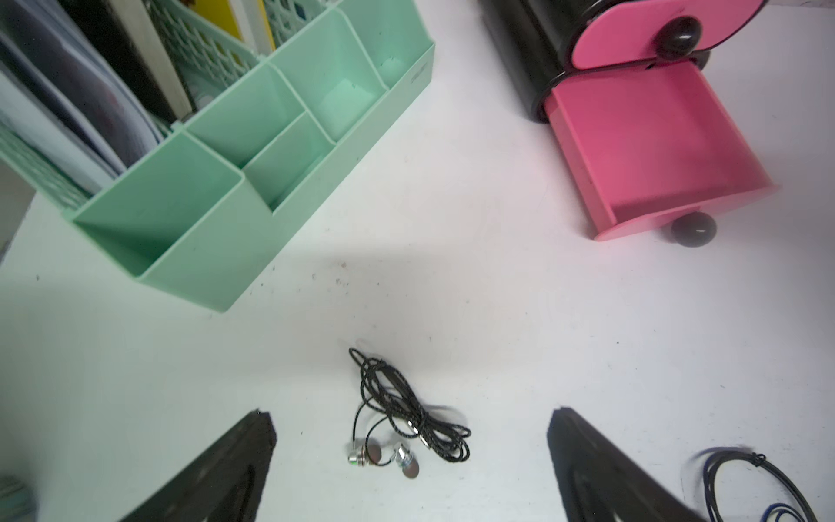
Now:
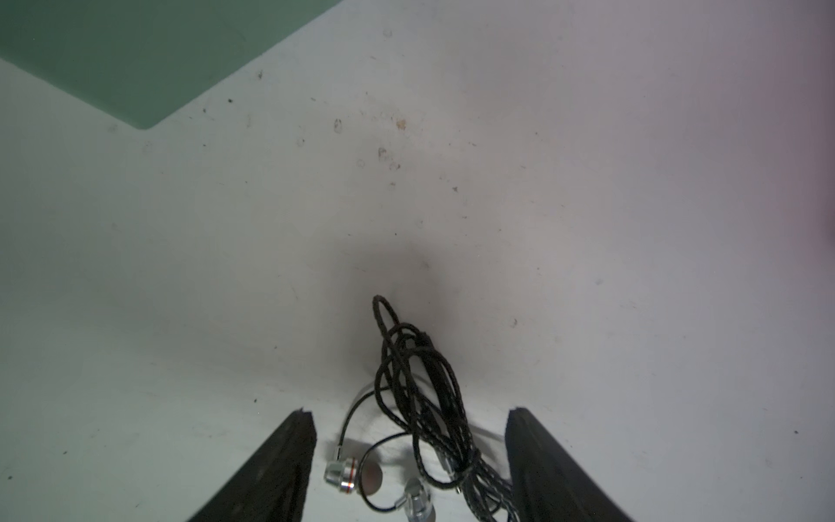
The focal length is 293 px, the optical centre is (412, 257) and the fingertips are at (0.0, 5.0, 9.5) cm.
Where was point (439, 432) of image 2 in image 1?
[403, 410]
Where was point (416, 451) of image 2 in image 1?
[393, 424]
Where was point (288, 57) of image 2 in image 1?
[284, 256]
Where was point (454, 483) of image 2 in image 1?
[417, 434]
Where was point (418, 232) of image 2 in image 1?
[365, 312]
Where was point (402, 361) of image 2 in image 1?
[371, 375]
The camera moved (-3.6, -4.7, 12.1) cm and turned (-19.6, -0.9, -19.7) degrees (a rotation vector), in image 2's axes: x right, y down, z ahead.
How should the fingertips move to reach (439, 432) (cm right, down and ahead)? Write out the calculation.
Match in image 1: (403, 410)
Lens distortion: small
With the camera's turn undone = (403, 410) rotated by (19.6, 0.9, 19.7) degrees = (379, 290)
Disparity in y = 290 - 432 = -142 px
Pixels from centre = 290 - 257 = 33 px
Depth = (focal length * move down - pixels from centre * move ahead) / disparity = (293 * (-4.7) - 33 * 12.1) / (-142) = (-1377.1 - 399.3) / (-142) = -1776.4 / (-142) = 12.5 cm
Right of the camera: about 1.2 cm
Down from the camera: about 7.0 cm
Offset = (right, down, depth) - fingertips = (1.2, 7.0, 12.5) - (0.0, 5.0, 9.5) = (1.2, 2.0, 3.0) cm
Would the fingertips close on that exact spot? no
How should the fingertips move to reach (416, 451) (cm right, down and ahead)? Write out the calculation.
Match in image 1: (393, 424)
Lens distortion: small
With the camera's turn undone = (393, 424) rotated by (19.6, 0.9, 19.7) degrees = (367, 298)
Disparity in y = 298 - 451 = -153 px
Pixels from centre = 298 - 257 = 41 px
Depth = (focal length * move down - pixels from centre * move ahead) / disparity = (293 * (-4.7) - 41 * 12.1) / (-153) = (-1377.1 - 496.1) / (-153) = -1873.2 / (-153) = 12.2 cm
Right of the camera: about 0.2 cm
Down from the camera: about 7.5 cm
Offset = (right, down, depth) - fingertips = (0.2, 7.5, 12.2) - (0.0, 5.0, 9.5) = (0.2, 2.5, 2.7) cm
Would the fingertips close on that exact spot? no
